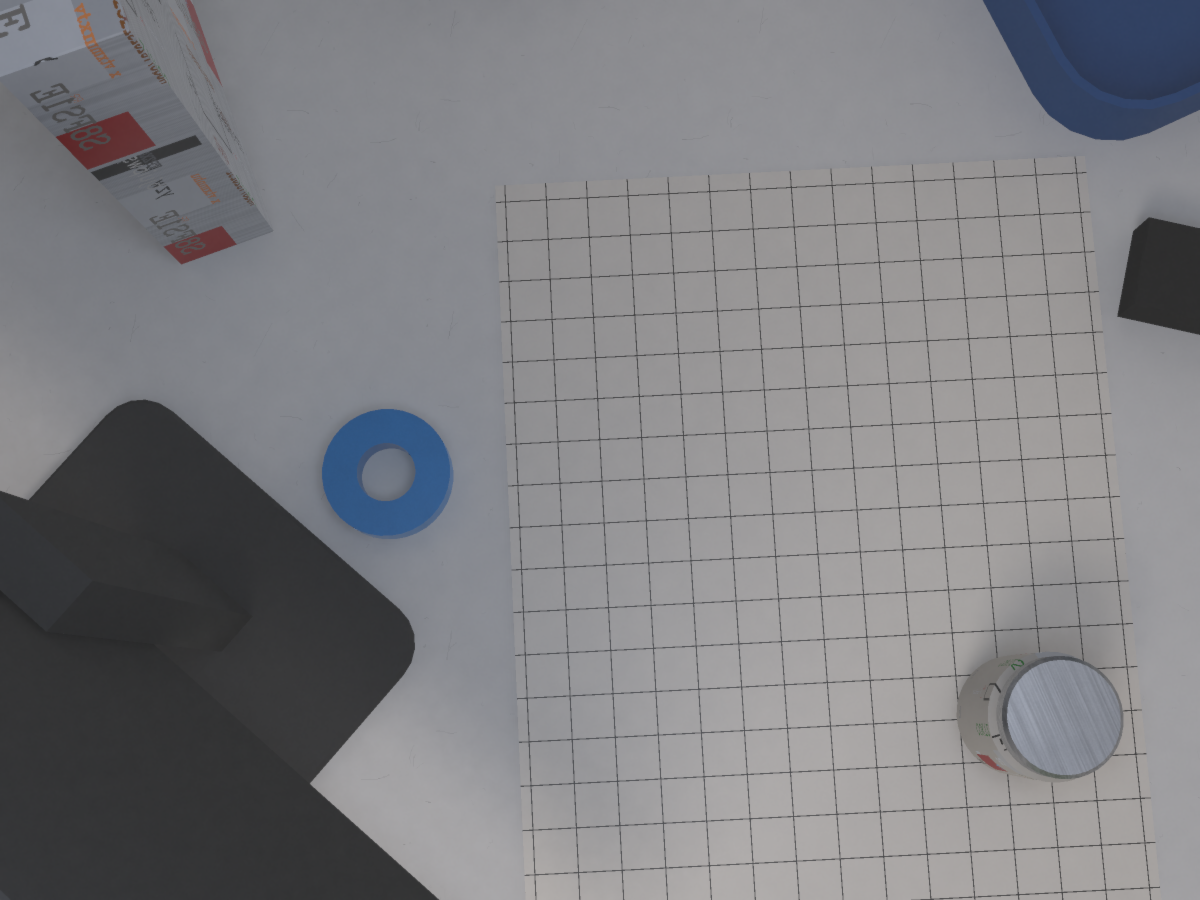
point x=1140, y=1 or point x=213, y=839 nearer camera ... Point x=213, y=839
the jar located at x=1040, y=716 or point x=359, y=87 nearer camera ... The jar located at x=1040, y=716
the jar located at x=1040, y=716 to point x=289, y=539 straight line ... 15.9 in
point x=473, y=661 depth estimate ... 33.9 in
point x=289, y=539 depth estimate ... 34.0 in
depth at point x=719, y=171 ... 35.6 in
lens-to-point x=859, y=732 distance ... 33.6 in
